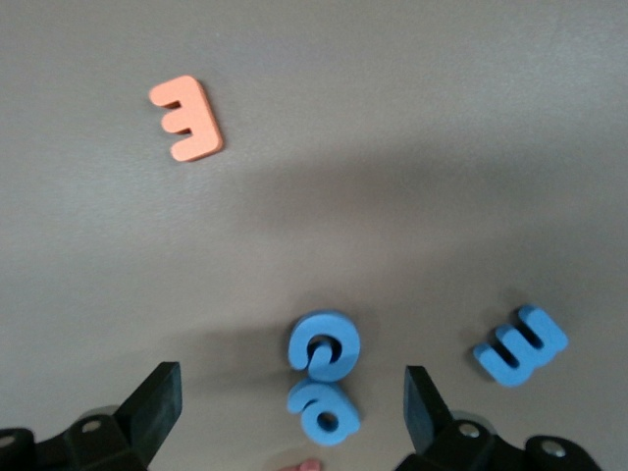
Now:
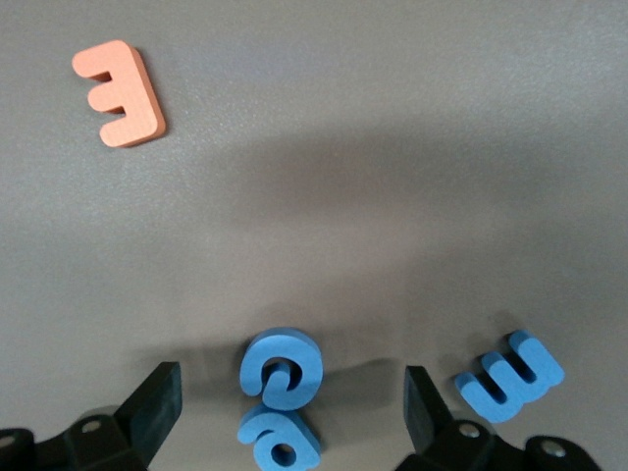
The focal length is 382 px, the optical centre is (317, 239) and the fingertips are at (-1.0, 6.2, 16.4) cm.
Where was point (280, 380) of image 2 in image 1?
[323, 354]
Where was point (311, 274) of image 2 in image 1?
[346, 262]
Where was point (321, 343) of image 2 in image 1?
[357, 322]
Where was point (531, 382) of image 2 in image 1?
[539, 348]
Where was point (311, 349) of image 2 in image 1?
[349, 327]
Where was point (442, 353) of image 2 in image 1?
[461, 327]
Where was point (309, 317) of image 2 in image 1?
[345, 299]
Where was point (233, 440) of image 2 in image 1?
[283, 410]
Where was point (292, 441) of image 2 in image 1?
[335, 409]
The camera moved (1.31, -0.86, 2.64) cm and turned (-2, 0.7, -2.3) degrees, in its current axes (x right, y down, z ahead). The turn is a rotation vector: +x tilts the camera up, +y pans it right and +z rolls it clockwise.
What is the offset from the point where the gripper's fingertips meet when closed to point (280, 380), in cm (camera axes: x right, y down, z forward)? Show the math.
In image 1: (323, 354)
Lens distortion: small
Corrected for the turn = (323, 354) rotated by (2, -0.7, 2.3) degrees = (314, 340)
Shift in y = 340 - 380 = -40 px
Pixels from centre = 340 - 239 = 101 px
Depth = (focal length * move down - pixels from centre * move ahead) / shift = (382 * (-0.86) - 101 * 2.64) / (-40) = (-328.52 - 266.64) / (-40) = -595.16 / (-40) = 14.9 cm
Right of the camera = (x - centre x) * depth / focal length = (280 - 317) * 14.9 / 382 = -1.4 cm
Down from the camera = (y - centre y) * depth / focal length = (380 - 239) * 14.9 / 382 = 5.5 cm
From the fingertips = (right, down, depth) - fingertips = (-1.4, 5.5, 14.9) - (-1.0, 6.2, 16.4) = (-0.4, -0.7, -1.5) cm
Between the fingers? yes
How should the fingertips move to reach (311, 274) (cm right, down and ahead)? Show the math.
In image 1: (346, 262)
Lens distortion: small
Corrected for the turn = (346, 262) rotated by (2, -0.7, 2.3) degrees = (341, 250)
Shift in x = 341 - 311 = 30 px
Pixels from centre = 341 - 317 = 24 px
Depth = (focal length * move right - pixels from centre * move ahead) / shift = (382 * 1.31 - 24 * 2.64) / 30 = (500.42 - 63.36) / 30 = 437.06 / 30 = 14.6 cm
Right of the camera = (x - centre x) * depth / focal length = (311 - 317) * 14.6 / 382 = -0.2 cm
Down from the camera = (y - centre y) * depth / focal length = (274 - 239) * 14.6 / 382 = 1.3 cm
From the fingertips = (right, down, depth) - fingertips = (-0.2, 1.3, 14.6) - (-1.0, 6.2, 16.4) = (0.8, -4.9, -1.8) cm
Between the fingers? no
